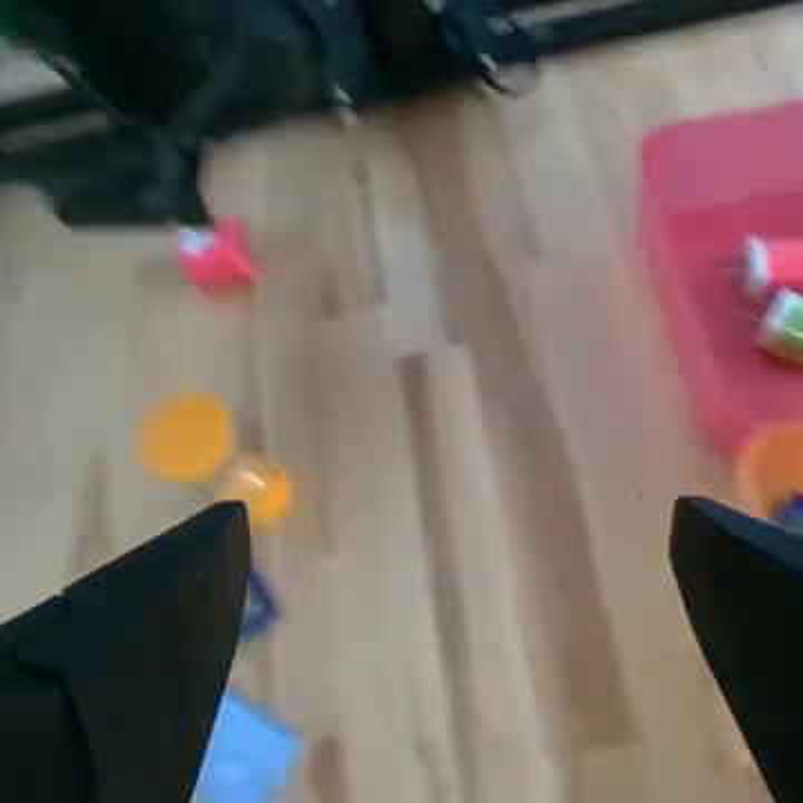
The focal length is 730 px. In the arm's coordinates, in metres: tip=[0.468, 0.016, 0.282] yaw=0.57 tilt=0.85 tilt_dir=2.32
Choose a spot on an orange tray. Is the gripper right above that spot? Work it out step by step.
Orange tray: at (795, 456)
Going straight down, the gripper lands at: (541, 697)
Gap right in the picture ≈ 0.134 m
Gap up in the picture ≈ 0.105 m
Picture right, in the arm's axes = (cos(yaw), sin(yaw)) = (cos(0.57), sin(0.57)) = (0.842, 0.540)
Picture up, in the arm's axes = (-sin(yaw), cos(yaw)) = (-0.540, 0.842)
Move = gap right × picture right + gap up × picture up = 0.134 × (0.842, 0.540) + 0.105 × (-0.540, 0.842) = (0.056, 0.161) m
Target = tip + move = (0.468, 0.016) + (0.056, 0.161) = (0.524, 0.177) m
Distance to move = √(0.056² + 0.161²) = 0.170 m
Lined up (within 0.02 m)? 0.170 ≥ 0.02, so no
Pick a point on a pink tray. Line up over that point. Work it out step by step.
Pink tray: at (694, 355)
Going straight down, the gripper lands at: (541, 697)
Gap right in the picture ≈ 0.094 m
Gap up in the picture ≈ 0.160 m
Picture right, in the arm's axes = (cos(yaw), sin(yaw)) = (cos(0.57), sin(0.57)) = (0.842, 0.540)
Picture up, in the arm's axes = (-sin(yaw), cos(yaw)) = (-0.540, 0.842)
Move = gap right × picture right + gap up × picture up = 0.094 × (0.842, 0.540) + 0.160 × (-0.540, 0.842) = (-0.007, 0.185) m
Target = tip + move = (0.468, 0.016) + (-0.007, 0.185) = (0.461, 0.201) m
Distance to move = √((-0.007)² + 0.185²) = 0.185 m
Lined up before the move (within 0.02 m)? 0.185 ≥ 0.02, so no
